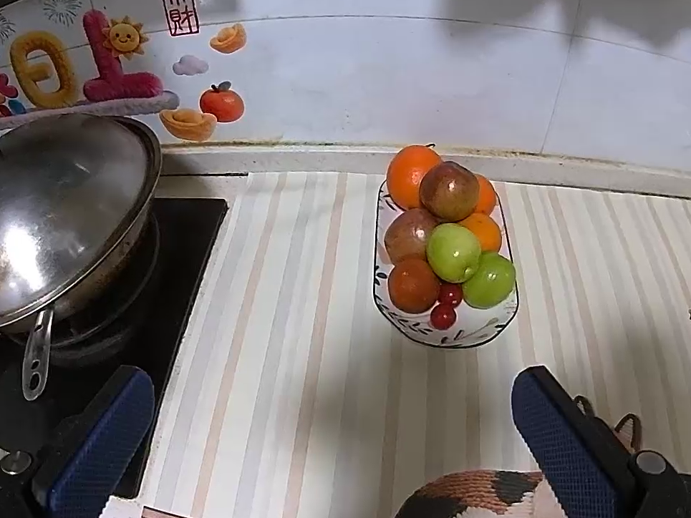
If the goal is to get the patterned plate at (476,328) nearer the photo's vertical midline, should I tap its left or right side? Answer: Right
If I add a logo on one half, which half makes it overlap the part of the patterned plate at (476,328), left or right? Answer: Right
